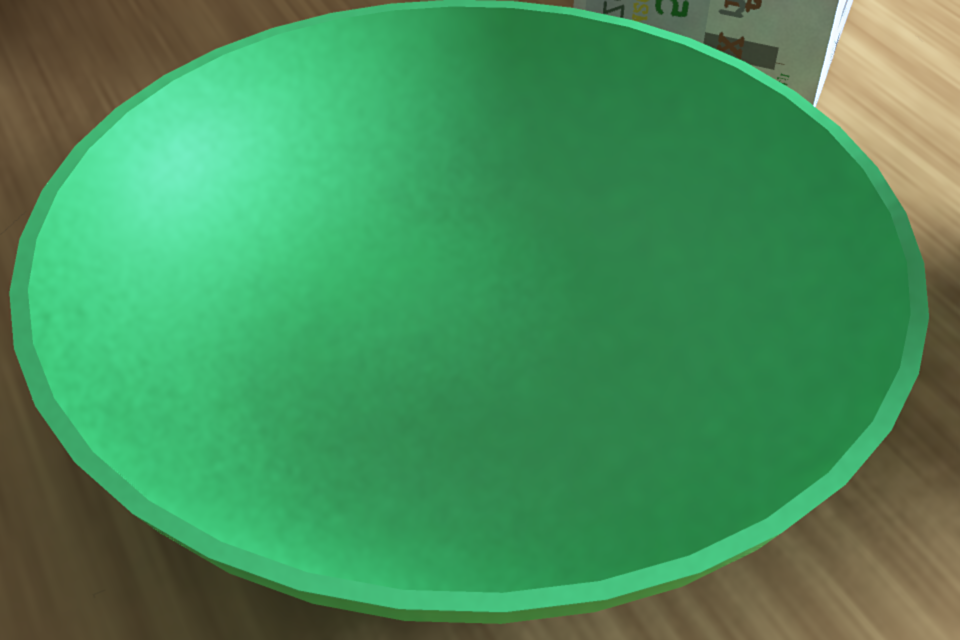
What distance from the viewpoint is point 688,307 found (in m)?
0.250

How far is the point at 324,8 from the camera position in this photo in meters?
0.345

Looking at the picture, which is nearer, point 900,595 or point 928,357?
point 900,595

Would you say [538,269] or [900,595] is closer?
[900,595]

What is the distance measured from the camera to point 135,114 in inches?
9.59

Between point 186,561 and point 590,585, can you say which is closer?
point 590,585

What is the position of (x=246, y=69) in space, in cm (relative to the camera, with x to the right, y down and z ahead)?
(-5.1, -5.4, 26.1)

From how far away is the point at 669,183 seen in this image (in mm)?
265

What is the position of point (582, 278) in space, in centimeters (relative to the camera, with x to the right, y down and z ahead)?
(2.2, -0.9, 25.8)

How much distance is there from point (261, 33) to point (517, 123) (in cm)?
6.0

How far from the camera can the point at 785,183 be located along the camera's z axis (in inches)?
9.77

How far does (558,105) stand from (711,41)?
51 millimetres

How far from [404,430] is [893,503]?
3.59 inches

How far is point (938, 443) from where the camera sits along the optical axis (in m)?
0.232

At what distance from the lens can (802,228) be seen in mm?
242

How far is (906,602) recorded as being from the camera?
20.6cm

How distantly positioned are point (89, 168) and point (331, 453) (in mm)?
73
